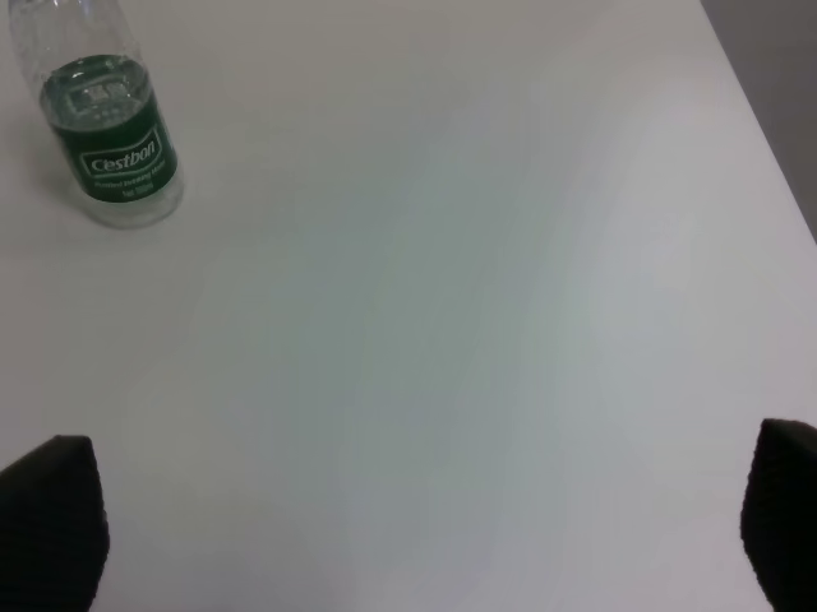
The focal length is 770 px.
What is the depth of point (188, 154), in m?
0.461
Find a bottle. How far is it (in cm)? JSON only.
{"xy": [83, 69], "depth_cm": 33.6}
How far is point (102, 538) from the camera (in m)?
0.120
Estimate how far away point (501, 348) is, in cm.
38.3
